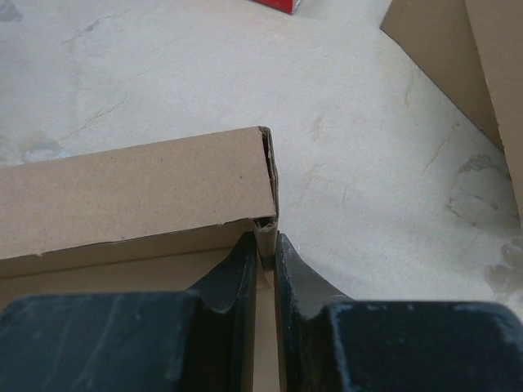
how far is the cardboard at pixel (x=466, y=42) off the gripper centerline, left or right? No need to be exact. 14 cm to the right, more or less.
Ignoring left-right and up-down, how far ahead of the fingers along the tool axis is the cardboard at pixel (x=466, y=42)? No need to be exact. Looks like 14 cm.
